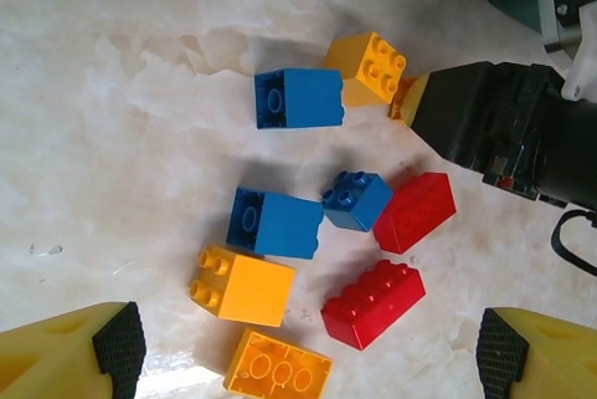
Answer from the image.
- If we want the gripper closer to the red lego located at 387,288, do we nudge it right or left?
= right
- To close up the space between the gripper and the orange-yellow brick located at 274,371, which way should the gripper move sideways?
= left
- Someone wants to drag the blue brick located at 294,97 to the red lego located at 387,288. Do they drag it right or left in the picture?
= right
